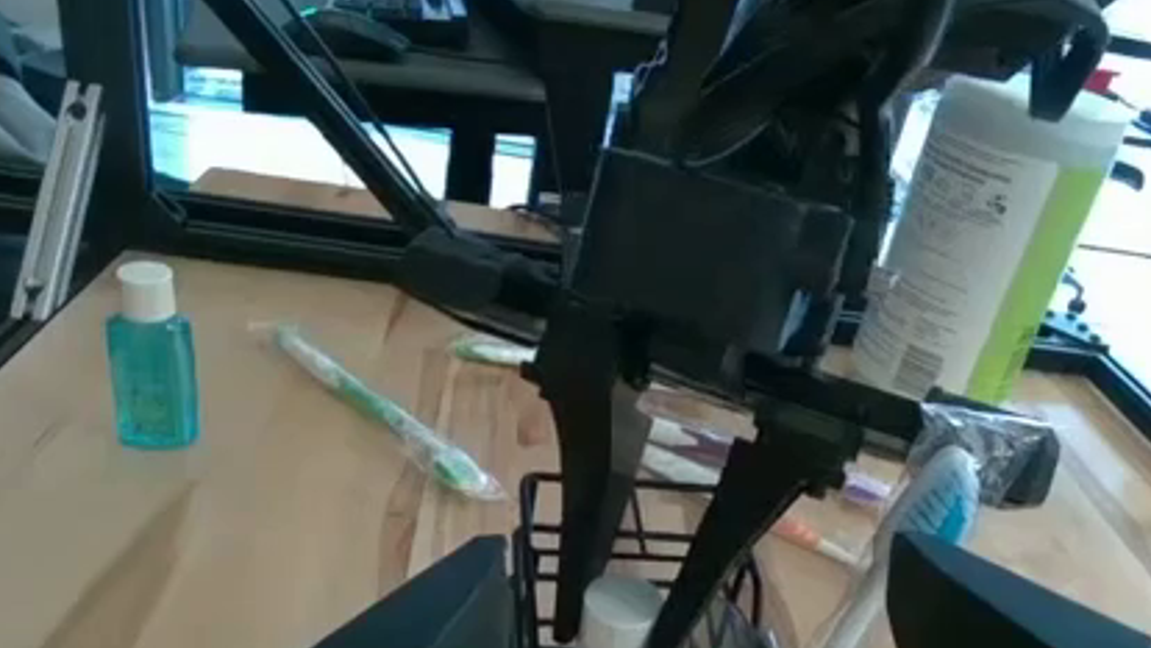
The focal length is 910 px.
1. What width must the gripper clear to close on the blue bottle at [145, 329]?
approx. 0.037 m
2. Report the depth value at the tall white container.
approx. 0.514 m
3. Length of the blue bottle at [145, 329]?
approx. 0.093 m
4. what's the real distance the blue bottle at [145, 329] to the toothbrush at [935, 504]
approx. 0.357 m
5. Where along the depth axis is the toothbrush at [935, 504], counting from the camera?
approx. 0.207 m
